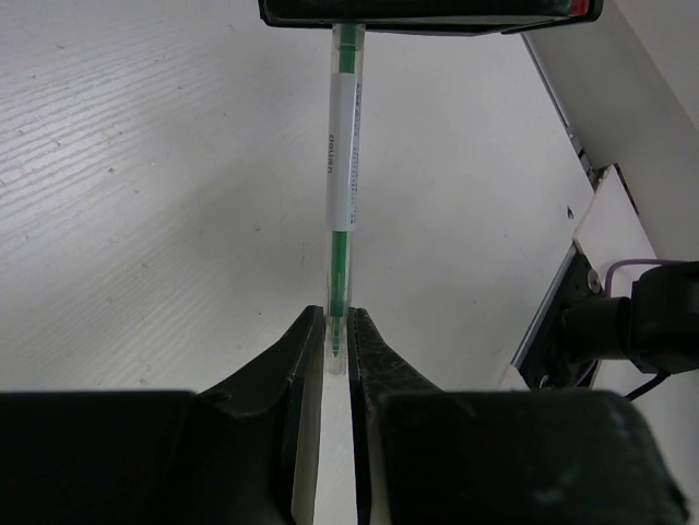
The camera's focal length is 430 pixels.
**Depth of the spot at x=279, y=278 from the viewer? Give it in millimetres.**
263 mm

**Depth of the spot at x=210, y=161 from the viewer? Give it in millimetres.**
247 mm

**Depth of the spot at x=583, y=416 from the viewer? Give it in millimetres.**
33 mm

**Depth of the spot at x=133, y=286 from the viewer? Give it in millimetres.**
213 mm

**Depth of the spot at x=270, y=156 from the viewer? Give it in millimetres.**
272 mm

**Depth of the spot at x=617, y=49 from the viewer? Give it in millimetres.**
535 mm

